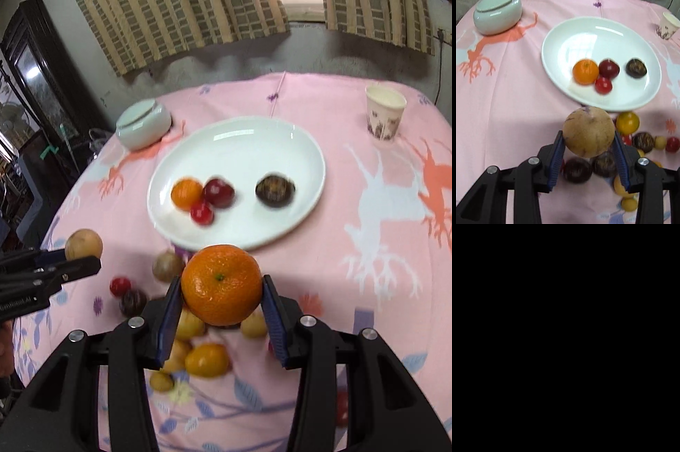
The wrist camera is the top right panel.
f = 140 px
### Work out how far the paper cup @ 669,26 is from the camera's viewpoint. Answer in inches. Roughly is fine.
Roughly 14 inches from the viewpoint.

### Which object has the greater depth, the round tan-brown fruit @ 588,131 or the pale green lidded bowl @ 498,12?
It's the pale green lidded bowl.

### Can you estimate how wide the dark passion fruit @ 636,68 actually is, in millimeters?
It's about 45 millimeters across.

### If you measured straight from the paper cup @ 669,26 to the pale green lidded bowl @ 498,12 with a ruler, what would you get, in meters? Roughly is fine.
Just about 0.46 meters.

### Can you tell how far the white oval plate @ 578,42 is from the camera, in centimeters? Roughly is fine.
That's 31 centimeters.

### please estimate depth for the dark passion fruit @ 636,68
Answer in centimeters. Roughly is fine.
It's 28 centimeters away.

